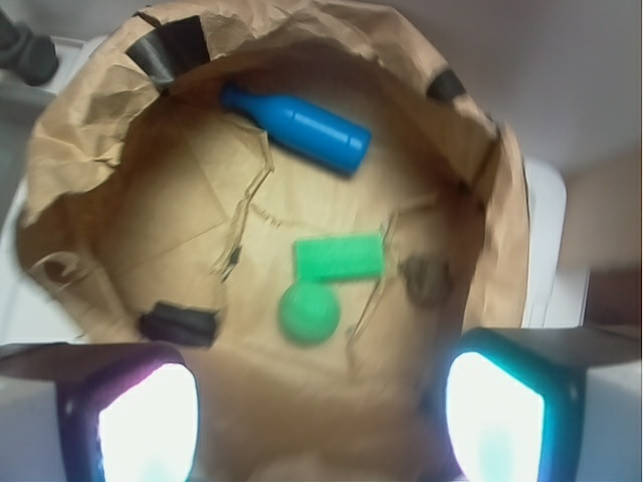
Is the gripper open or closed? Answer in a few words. It is open.
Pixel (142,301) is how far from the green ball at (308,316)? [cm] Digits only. 11.9
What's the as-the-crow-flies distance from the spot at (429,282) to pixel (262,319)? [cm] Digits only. 11.8
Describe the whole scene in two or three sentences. The camera looks down into a container lined with crumpled brown paper, held in places with black tape. Inside are a blue bottle-shaped object, a green block, a green ball, a small dark object and a lumpy brown object. Two gripper fingers with brightly glowing pads show at the bottom corners of the view.
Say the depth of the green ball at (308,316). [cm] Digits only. 20.2
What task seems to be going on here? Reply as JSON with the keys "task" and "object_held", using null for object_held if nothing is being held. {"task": "reaching into a paper-lined container, probably to pick up an object", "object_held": null}
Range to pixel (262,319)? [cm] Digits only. 23.5
